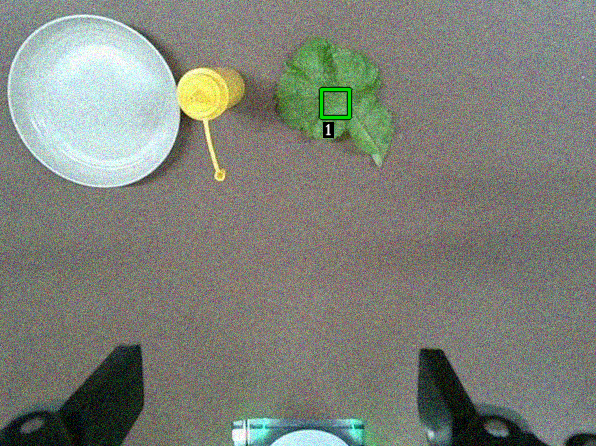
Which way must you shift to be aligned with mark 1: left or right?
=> right
